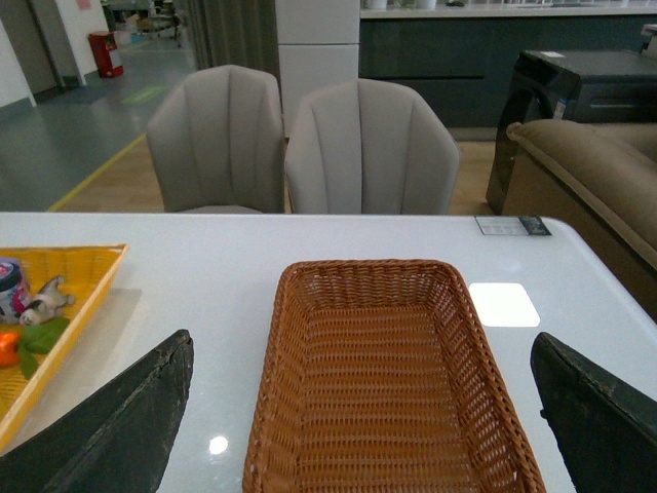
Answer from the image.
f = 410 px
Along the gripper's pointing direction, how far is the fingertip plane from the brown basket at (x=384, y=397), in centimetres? 23.8 cm
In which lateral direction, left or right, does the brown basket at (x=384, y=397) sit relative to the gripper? right
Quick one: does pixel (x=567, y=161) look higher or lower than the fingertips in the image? higher
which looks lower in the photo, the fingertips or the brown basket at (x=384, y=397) the brown basket at (x=384, y=397)
